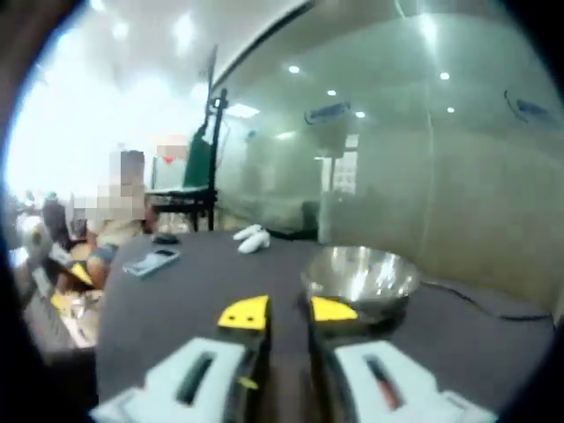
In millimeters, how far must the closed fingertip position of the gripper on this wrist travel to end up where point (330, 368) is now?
81

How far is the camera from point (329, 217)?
0.724 metres

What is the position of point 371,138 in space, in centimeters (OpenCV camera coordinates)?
(27.6, -25.0, 54.3)

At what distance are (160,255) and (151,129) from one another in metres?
3.069

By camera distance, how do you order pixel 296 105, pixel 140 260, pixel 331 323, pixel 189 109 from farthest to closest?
pixel 189 109
pixel 296 105
pixel 140 260
pixel 331 323

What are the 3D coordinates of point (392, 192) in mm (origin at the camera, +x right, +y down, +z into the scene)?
(320, -65, 509)

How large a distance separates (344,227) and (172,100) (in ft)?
10.876

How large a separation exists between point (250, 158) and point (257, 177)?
16.6 centimetres

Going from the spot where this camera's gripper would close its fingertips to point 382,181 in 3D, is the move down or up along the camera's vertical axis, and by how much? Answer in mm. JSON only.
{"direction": "up", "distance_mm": 156}

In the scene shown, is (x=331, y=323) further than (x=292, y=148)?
No

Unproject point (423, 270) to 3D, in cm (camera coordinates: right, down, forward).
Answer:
(40.0, 16.9, 42.8)

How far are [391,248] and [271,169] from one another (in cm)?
72.6

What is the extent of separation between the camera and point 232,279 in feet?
1.236

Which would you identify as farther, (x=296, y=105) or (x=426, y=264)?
(x=296, y=105)

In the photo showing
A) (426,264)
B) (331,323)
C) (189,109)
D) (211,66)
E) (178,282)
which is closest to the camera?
(331,323)

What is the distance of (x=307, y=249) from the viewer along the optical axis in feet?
2.043

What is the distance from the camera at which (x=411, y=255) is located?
0.462 meters

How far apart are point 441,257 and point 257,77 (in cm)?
149.8

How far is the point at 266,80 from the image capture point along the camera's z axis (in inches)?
39.61

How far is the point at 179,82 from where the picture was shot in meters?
2.081

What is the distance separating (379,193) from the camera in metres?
0.545

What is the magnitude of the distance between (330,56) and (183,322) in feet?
3.365

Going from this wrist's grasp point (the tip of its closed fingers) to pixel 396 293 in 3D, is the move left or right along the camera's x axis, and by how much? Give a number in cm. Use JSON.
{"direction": "right", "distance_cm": 16.5}

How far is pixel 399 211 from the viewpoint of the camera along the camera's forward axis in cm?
49.5

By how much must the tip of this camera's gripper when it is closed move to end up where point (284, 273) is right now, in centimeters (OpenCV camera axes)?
(-2.3, 9.1, 30.7)

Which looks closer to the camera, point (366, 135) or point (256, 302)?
point (256, 302)

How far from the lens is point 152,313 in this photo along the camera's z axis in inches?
8.18
